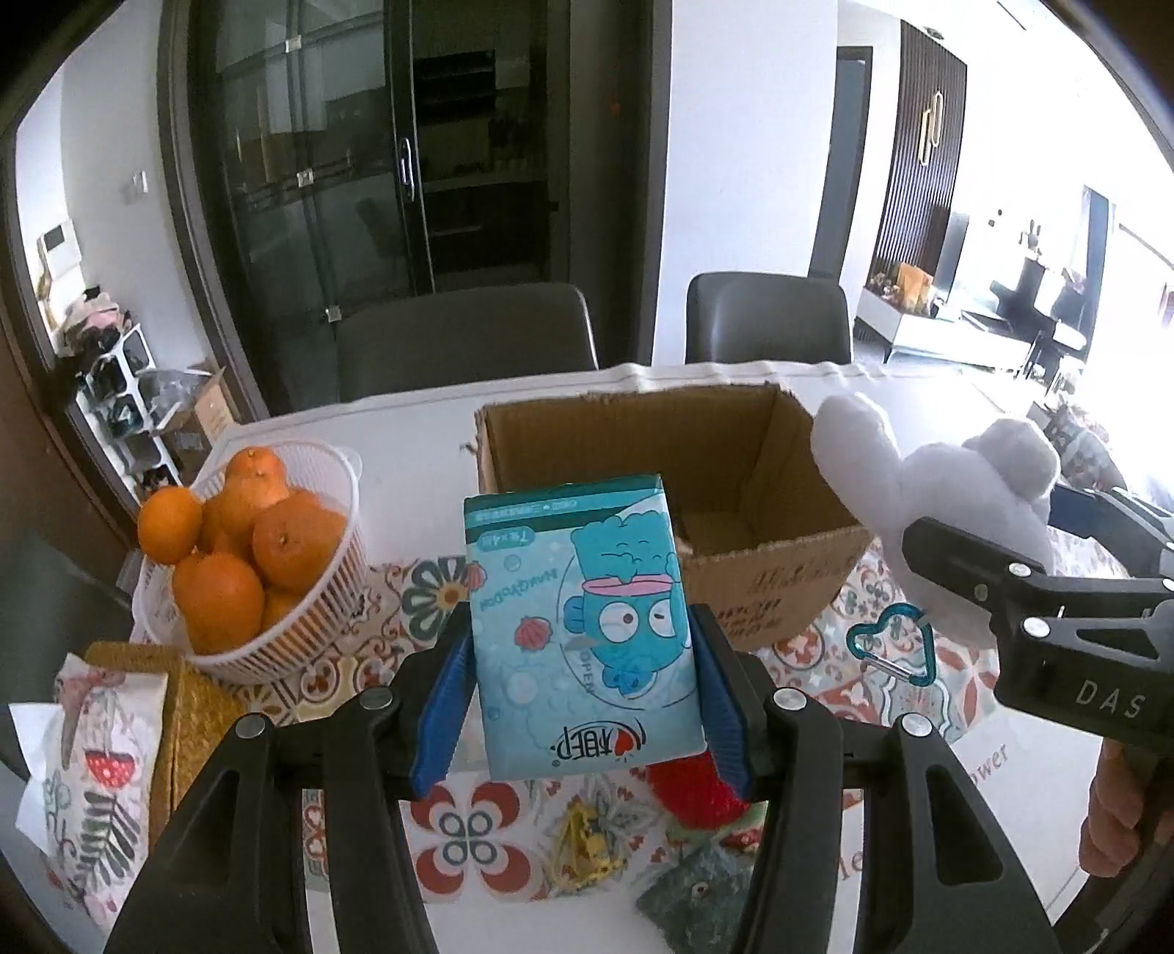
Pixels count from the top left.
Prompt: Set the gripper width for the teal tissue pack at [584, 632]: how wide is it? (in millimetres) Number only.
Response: 50

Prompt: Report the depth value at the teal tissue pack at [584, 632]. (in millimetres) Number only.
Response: 99

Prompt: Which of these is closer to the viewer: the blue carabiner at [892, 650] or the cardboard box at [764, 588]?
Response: cardboard box

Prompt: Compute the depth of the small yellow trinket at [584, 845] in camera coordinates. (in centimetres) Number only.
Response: 23.2

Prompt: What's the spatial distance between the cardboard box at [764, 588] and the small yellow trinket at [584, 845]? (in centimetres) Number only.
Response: 20.3

